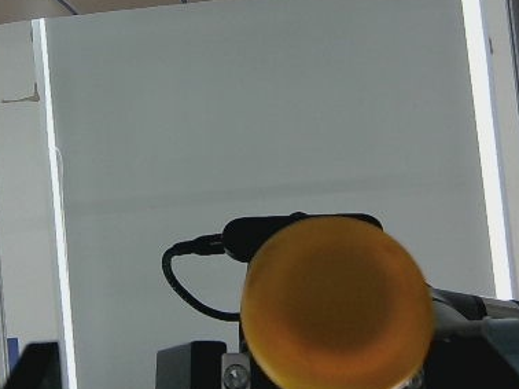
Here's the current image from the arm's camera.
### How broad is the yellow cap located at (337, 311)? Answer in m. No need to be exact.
approximately 0.04 metres

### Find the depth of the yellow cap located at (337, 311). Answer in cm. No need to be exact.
approximately 13 centimetres

